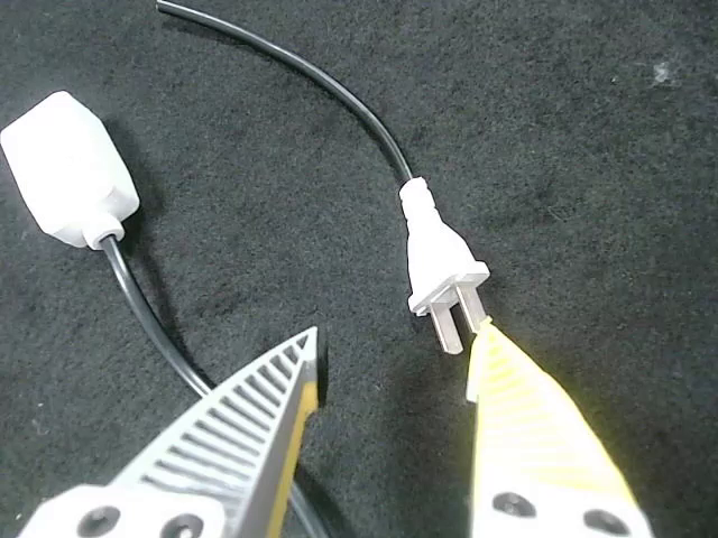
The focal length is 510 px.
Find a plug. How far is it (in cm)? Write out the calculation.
Position in the image: (444, 271)
Endpoints: (409, 267), (480, 262)
Size in pixels = sqrt((480 - 409)^2 + (267 - 262)^2) = 71 px
Real size: about 2.0 cm
Depth = focal length * real size / size in pixels = 510 * 2.0 / 71 = 14.4 cm
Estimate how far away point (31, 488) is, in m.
0.16
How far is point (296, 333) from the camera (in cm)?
15.9
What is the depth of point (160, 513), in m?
0.07
